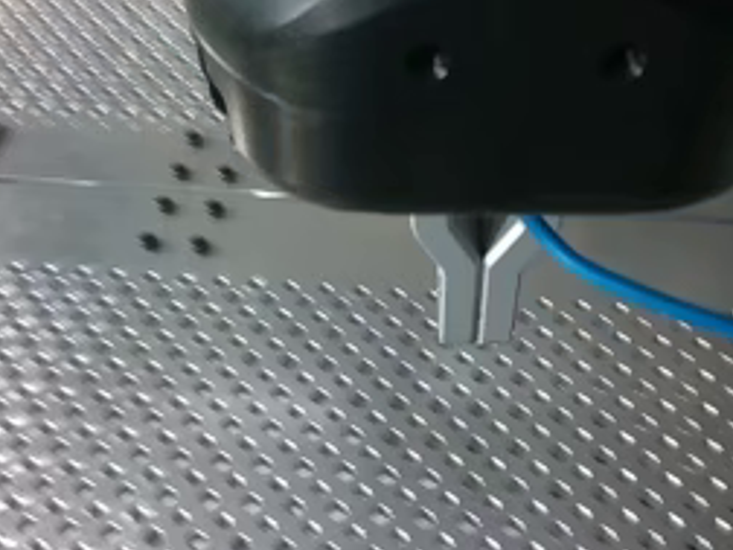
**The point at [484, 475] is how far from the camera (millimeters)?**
~409 millimeters

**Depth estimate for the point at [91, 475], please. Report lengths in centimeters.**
~42.6 centimeters

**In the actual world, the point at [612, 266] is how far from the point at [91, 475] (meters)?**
~0.290 meters

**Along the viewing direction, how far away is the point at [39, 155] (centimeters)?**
~57.8 centimeters

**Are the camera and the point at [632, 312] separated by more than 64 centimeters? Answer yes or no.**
no

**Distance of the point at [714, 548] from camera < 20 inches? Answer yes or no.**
yes

